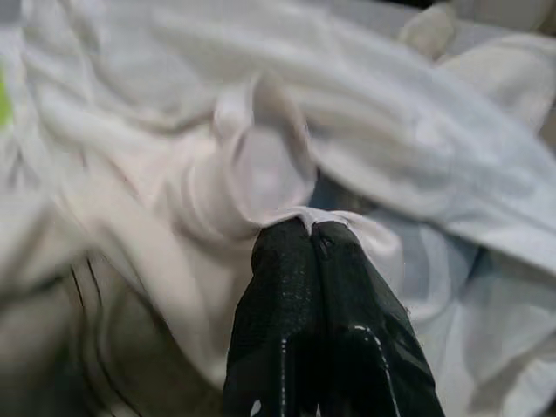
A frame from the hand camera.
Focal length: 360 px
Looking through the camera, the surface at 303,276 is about 2.7 inches away.
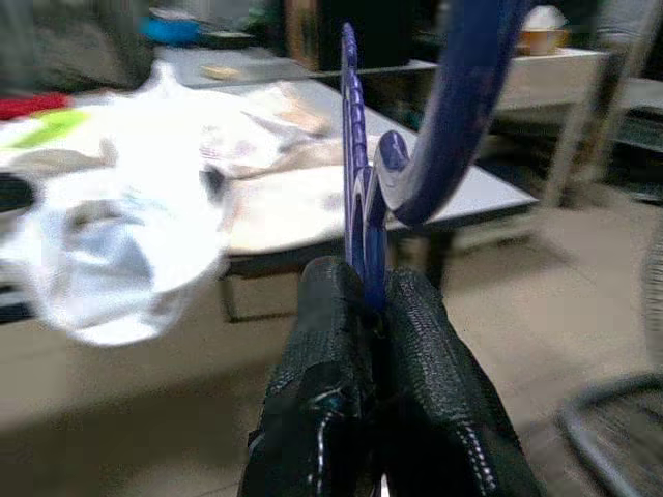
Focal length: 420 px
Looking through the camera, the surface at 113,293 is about 11.4 inches away.
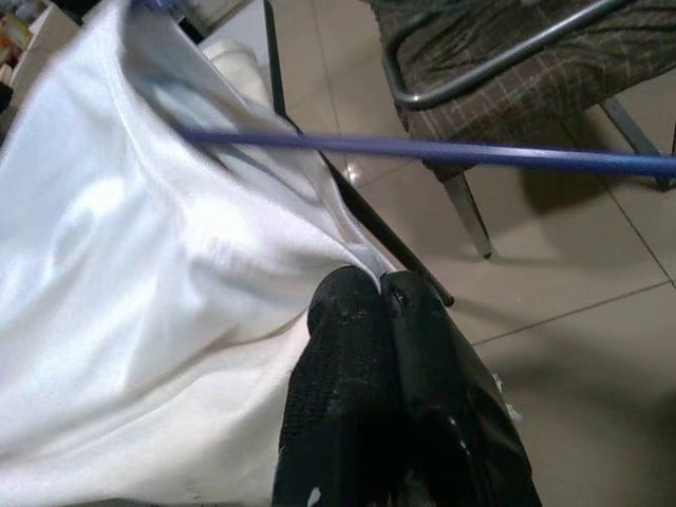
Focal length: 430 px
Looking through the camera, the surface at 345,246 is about 3.6 inches away.
